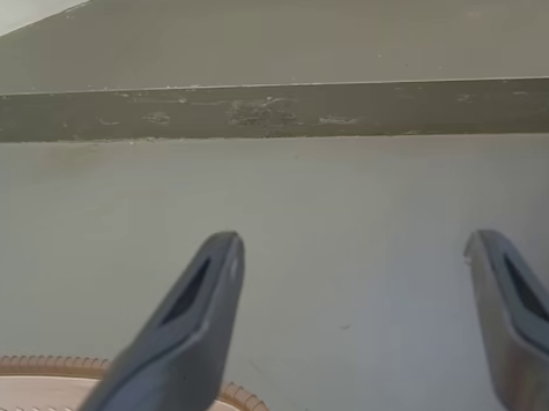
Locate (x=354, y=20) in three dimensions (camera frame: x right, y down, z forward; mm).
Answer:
(103, -235, 705)

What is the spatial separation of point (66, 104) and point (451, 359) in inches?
21.65

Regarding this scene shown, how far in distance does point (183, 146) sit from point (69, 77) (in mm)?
172

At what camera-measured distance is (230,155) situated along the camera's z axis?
682mm

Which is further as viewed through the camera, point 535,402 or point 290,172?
point 290,172

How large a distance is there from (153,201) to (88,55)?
9.83 inches

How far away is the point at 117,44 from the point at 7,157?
8.16 inches

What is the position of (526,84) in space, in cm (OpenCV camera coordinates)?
(26.3, -12.6, 56.4)

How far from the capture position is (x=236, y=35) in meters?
0.74

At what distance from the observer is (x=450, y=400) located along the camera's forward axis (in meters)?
0.42

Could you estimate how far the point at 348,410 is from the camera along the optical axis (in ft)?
1.44

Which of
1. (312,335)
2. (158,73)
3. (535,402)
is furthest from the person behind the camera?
(158,73)

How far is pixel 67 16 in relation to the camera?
873mm

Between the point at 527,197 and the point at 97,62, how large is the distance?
55.3 cm

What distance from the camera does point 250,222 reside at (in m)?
0.60

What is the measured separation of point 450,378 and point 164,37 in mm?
568

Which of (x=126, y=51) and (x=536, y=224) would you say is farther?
(x=126, y=51)

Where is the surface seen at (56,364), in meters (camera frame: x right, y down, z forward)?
(-0.137, 0.101, 0.376)

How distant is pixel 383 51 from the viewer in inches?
25.35

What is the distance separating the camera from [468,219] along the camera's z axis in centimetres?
53.9

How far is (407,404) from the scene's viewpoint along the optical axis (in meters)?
0.43

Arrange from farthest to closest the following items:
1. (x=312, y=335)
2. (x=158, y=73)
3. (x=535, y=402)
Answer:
(x=158, y=73) → (x=312, y=335) → (x=535, y=402)
